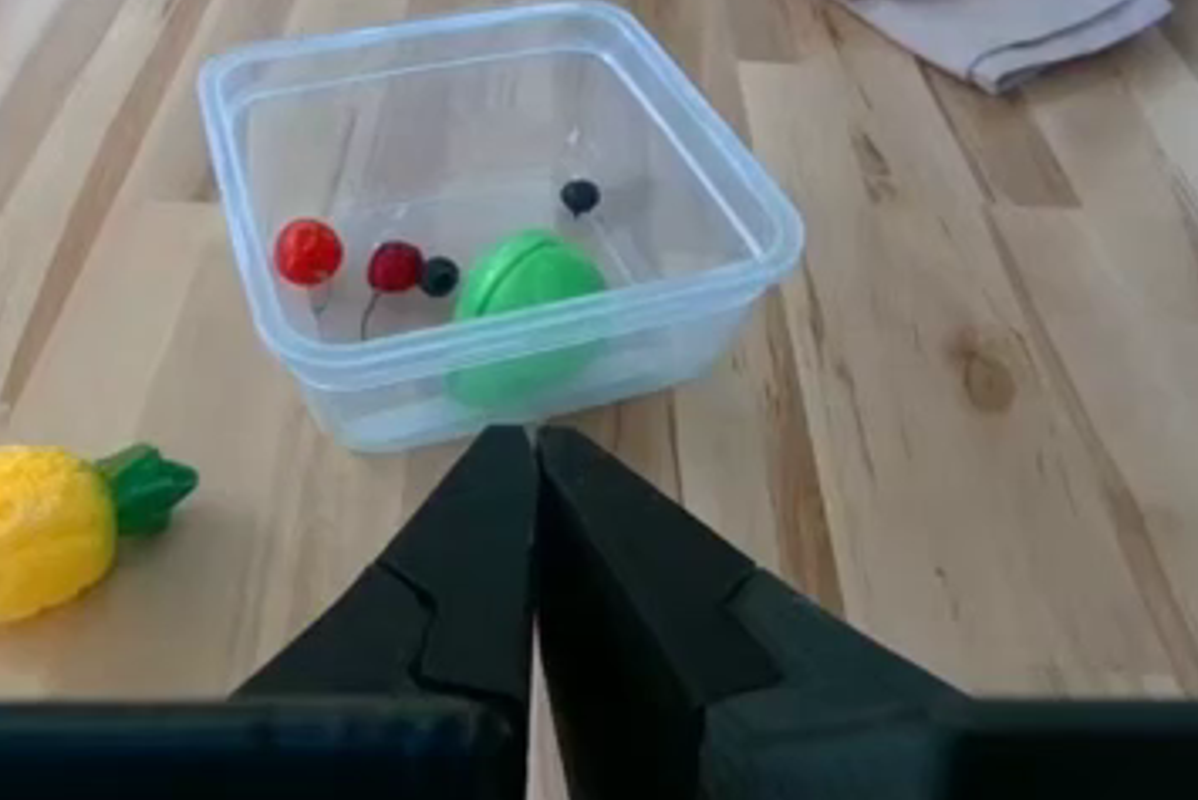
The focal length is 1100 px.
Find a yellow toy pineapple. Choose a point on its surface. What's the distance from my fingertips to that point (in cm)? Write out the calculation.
Where the fingertips would meet: at (551, 485), depth ≈ 11.0 cm
Yellow toy pineapple: at (18, 514), depth ≈ 29.0 cm
Ahead = object depth − fingertip depth = 29.0 − 11.0 = 18.0 cm
Right of the fingertips ≈ -12.5 cm
Down from the fingertips ≈ 4.0 cm
Total distance = √(ahead² + right² + down²) = √(18.0² + (-12.5)² + 4.0²) = 22.3 cm
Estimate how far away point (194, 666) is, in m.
0.300
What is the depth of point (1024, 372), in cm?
38.0
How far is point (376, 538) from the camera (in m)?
0.330
